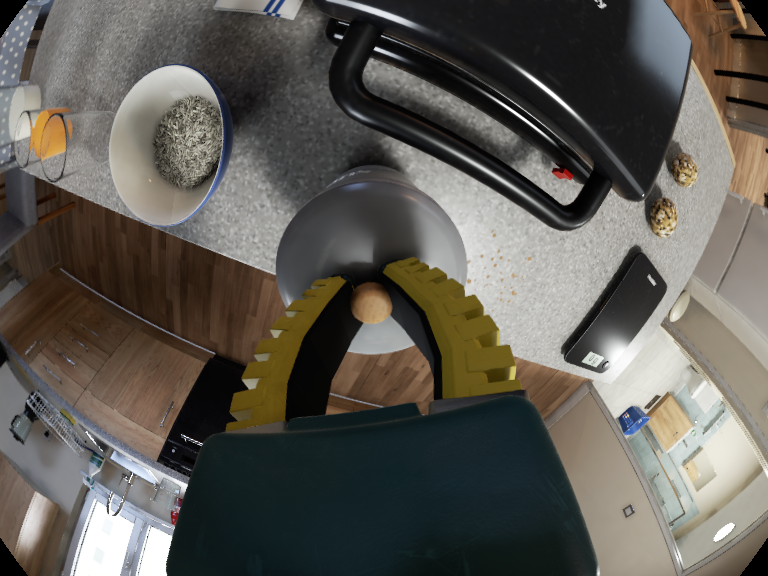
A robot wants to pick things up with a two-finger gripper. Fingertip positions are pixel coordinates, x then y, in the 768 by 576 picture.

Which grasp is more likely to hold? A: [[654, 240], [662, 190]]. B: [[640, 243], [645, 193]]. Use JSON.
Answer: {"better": "A", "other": "misses"}

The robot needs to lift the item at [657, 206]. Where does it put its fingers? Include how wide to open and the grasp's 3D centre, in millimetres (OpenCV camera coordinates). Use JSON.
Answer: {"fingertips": [[653, 239], [659, 191]], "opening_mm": 75, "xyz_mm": [398, -104, 250]}

